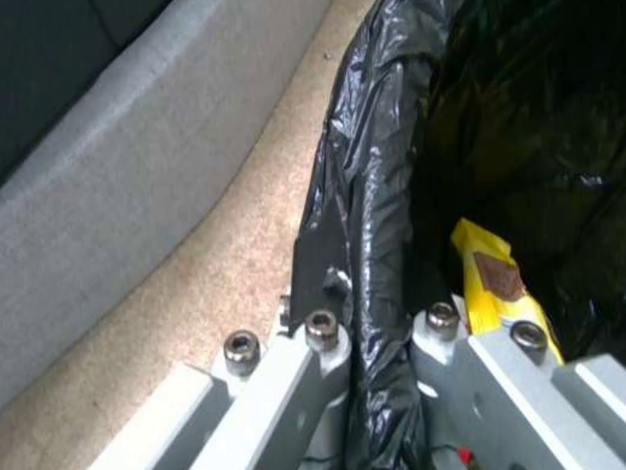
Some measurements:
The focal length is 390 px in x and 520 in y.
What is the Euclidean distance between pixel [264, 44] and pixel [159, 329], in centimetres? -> 29.3 centimetres
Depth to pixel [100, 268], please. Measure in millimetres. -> It's about 417 millimetres away.
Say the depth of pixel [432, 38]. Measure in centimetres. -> The camera is 12.4 centimetres from pixel [432, 38].
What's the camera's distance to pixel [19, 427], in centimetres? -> The depth is 43.5 centimetres.
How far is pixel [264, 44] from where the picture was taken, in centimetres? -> Maybe 49.2 centimetres.
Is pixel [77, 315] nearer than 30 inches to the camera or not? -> yes
